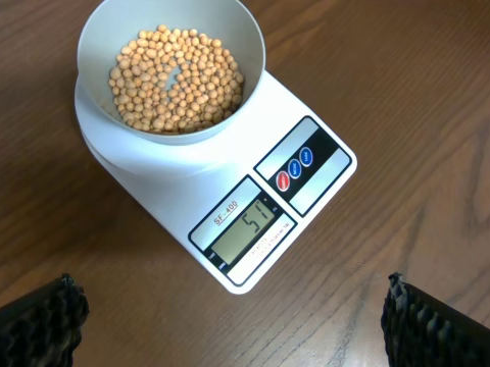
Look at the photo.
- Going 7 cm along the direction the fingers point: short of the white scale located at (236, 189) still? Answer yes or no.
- Yes
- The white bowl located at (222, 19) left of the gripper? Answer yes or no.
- Yes
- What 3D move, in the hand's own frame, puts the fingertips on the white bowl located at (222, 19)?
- Left by 1.1 cm, then up by 7.4 cm, then forward by 19.9 cm
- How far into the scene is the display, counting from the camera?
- 25.3 cm
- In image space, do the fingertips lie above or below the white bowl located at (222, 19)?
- Below
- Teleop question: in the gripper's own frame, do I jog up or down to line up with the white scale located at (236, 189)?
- Down
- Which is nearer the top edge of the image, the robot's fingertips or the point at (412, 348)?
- The robot's fingertips
